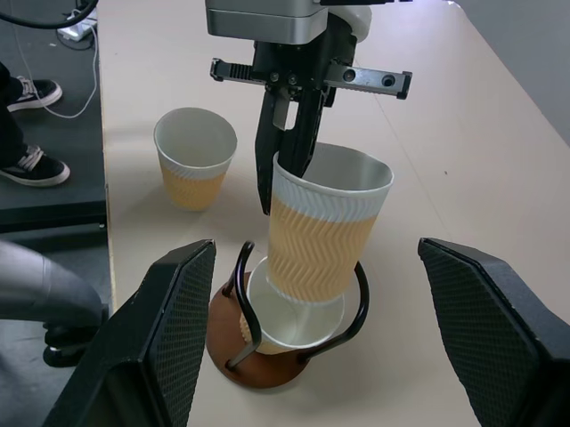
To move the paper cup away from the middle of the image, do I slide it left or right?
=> Left.
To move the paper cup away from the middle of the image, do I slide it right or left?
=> Left.
